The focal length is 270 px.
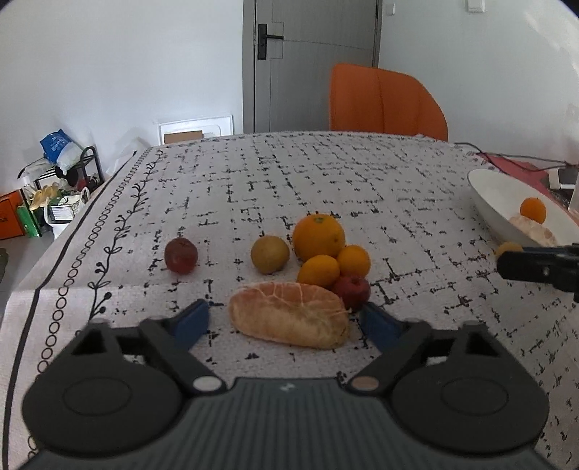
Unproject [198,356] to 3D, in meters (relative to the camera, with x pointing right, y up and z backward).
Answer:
(-0.048, -0.062, -0.131)

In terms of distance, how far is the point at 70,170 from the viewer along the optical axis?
1.232 m

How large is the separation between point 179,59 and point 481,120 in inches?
62.65

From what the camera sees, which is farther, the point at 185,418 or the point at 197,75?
the point at 197,75

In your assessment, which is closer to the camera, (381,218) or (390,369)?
(390,369)

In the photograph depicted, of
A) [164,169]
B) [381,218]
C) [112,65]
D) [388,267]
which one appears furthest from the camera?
[112,65]

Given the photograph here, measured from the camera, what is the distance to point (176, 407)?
4.9cm

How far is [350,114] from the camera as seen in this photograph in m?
0.658

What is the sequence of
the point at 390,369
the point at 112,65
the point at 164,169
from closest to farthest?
the point at 390,369, the point at 164,169, the point at 112,65

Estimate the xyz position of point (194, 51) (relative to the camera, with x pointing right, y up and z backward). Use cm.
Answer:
(-53.4, 109.7, -119.7)

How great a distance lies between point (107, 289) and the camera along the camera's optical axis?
159mm

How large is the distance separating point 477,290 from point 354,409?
0.603 feet

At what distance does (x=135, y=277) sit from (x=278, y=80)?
1.600 meters

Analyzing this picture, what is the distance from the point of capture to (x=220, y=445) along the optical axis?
0.129 ft

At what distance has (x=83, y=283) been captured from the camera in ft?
0.526

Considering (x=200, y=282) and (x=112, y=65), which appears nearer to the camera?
(x=200, y=282)

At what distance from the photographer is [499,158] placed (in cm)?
54.3

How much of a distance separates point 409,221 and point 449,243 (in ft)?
0.154

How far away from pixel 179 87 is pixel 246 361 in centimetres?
165.0

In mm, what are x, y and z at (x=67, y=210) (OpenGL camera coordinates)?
(-1224, 174, -1121)

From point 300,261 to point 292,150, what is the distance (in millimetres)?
244

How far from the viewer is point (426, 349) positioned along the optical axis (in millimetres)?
79

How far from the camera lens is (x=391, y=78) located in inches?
28.75
